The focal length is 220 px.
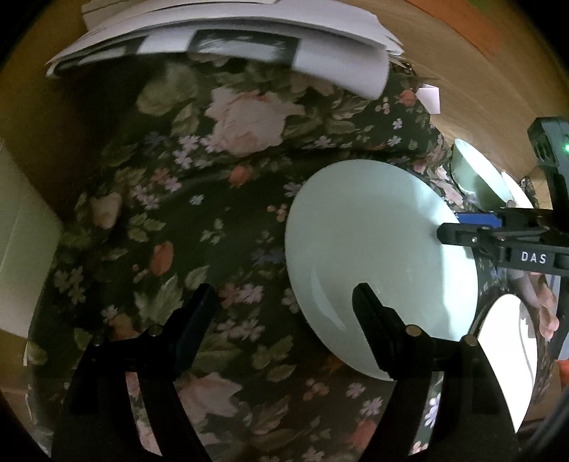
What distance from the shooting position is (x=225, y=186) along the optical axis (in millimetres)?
161

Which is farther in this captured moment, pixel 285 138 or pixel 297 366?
pixel 285 138

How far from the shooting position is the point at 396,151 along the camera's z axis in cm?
19.1

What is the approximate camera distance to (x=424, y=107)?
148mm

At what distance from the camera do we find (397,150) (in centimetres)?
18.5

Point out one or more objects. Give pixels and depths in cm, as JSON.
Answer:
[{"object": "floral cloth", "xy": [213, 178], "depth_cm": 16.1}]

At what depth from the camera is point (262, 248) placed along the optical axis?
14.3cm

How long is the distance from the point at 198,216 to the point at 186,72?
3.83 inches

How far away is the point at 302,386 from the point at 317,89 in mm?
179

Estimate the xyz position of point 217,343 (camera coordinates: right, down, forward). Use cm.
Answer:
(-3.8, 6.4, 10.7)

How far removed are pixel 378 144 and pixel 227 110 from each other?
128mm

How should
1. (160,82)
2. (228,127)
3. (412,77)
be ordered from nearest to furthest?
(160,82) → (228,127) → (412,77)

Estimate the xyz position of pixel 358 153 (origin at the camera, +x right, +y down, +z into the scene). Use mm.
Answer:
(71, -73, 193)

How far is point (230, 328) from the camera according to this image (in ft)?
0.372

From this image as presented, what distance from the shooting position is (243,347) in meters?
0.108

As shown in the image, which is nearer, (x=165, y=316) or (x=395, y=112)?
(x=165, y=316)

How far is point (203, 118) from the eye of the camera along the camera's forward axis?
4.68 inches

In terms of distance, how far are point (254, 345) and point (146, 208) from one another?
0.124m
